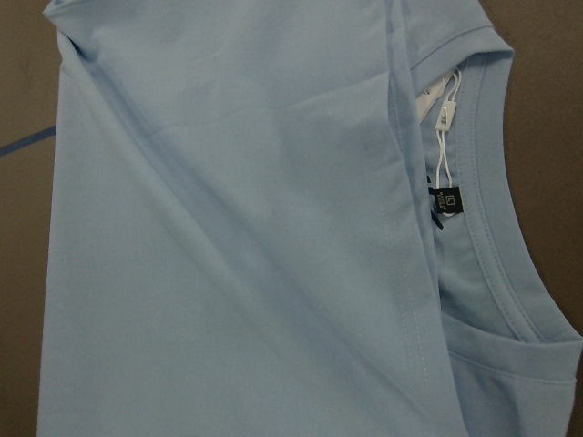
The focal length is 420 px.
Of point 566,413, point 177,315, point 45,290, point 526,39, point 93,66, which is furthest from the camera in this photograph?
point 93,66

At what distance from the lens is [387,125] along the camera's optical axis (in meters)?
0.264

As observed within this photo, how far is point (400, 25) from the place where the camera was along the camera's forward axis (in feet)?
0.898

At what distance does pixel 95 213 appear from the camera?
34.9cm

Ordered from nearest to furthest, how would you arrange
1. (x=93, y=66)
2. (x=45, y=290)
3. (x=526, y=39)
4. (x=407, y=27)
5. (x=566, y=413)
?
1. (x=566, y=413)
2. (x=526, y=39)
3. (x=407, y=27)
4. (x=45, y=290)
5. (x=93, y=66)

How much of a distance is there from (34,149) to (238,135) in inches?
8.87

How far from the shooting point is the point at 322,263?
10.32 inches

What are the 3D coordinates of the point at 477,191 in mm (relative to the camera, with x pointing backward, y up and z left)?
(-237, 14, -104)

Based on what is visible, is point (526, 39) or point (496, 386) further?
point (526, 39)

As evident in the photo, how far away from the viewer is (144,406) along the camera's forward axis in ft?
0.972

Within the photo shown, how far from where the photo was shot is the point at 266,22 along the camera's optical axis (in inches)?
12.53

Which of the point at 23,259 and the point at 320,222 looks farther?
the point at 23,259

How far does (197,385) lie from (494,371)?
0.184 m

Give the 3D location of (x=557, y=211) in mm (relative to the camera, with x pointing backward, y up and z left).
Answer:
(-220, 3, -138)

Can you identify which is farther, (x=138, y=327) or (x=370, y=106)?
(x=138, y=327)

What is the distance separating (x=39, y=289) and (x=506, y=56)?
0.393m

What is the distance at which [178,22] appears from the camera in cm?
35.5

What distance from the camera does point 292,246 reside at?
0.272 meters

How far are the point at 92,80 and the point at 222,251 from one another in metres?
0.214

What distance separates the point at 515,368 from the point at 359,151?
148 millimetres

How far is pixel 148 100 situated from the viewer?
1.151 ft

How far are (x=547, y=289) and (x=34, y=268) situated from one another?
38.9 cm

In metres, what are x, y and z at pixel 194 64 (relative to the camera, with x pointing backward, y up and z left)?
(-0.339, 0.123, 0.079)
